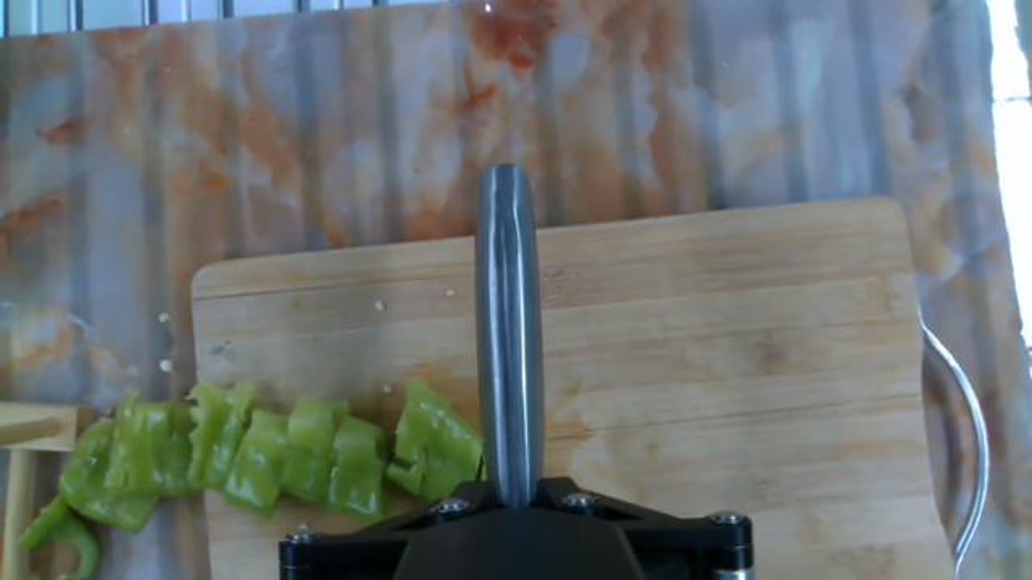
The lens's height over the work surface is 36 cm.
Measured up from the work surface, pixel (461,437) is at 3 cm.
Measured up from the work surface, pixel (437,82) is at 0 cm.
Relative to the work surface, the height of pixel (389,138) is 0 cm.
